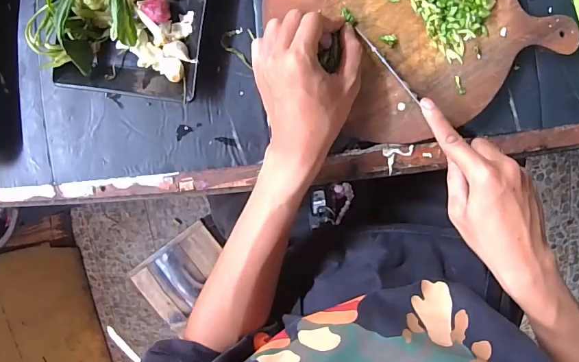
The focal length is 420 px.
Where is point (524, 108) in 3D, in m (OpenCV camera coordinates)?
(0.253, -0.073, 0.399)

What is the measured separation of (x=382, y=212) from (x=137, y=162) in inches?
11.64

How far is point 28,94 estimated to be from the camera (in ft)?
1.540

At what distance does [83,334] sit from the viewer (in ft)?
4.814

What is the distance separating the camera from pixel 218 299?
393 mm

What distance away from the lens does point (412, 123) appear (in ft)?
1.327

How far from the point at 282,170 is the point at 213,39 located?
0.163 metres

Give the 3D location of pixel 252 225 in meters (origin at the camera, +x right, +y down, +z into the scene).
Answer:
(-0.035, 0.041, 0.390)

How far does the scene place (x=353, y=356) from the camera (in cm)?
30.9

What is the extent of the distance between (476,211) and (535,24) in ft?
0.696

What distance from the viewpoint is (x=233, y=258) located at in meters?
0.395

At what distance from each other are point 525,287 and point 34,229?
4.997ft

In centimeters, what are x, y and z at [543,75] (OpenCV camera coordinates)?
(27.6, -10.9, 38.6)

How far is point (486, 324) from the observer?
12.84 inches

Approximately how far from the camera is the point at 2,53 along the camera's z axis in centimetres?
46.3

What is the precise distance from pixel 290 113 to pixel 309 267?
16.9 centimetres

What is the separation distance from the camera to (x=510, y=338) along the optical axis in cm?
30.7
